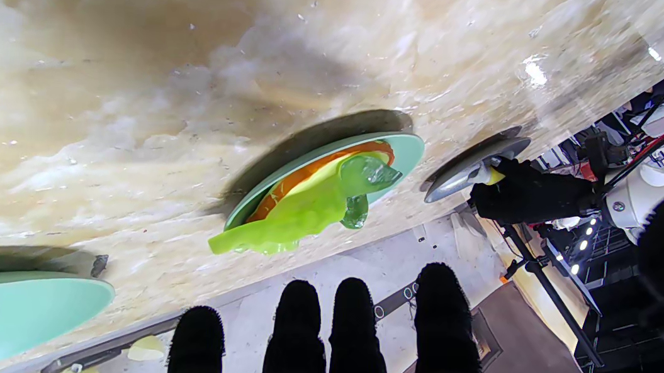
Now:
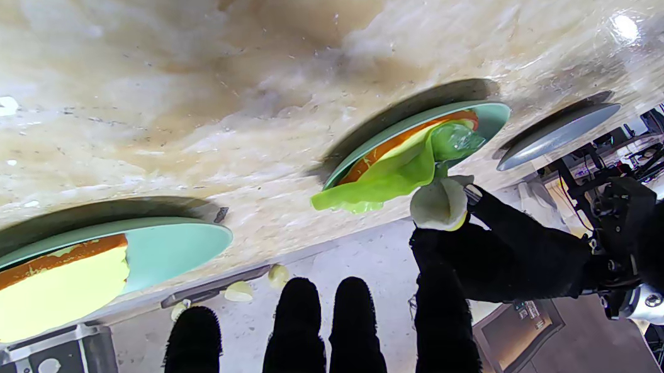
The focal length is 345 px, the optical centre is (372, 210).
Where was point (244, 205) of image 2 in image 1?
[130, 251]
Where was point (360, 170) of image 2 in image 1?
[267, 207]
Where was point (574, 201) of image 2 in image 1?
[503, 229]
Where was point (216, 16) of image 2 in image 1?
[6, 15]
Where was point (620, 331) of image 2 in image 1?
[553, 353]
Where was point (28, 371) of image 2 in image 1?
out of view
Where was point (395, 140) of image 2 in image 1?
[302, 173]
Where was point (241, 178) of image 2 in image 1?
[115, 221]
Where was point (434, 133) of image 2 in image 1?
[345, 165]
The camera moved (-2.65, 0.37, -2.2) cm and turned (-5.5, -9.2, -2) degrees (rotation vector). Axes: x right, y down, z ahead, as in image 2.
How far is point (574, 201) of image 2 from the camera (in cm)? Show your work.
In image 1: (503, 229)
Lens distortion: small
Without the rotation = (503, 229) rotated by (5.5, 9.2, 2) degrees = (571, 202)
Disparity in x = 571 - 574 = -3 px, too small to triangulate
Depth ≈ 123.6 cm
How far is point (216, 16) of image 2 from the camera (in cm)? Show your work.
In image 1: (6, 15)
Lens distortion: too large to triangulate
Depth ≈ 12.2 cm
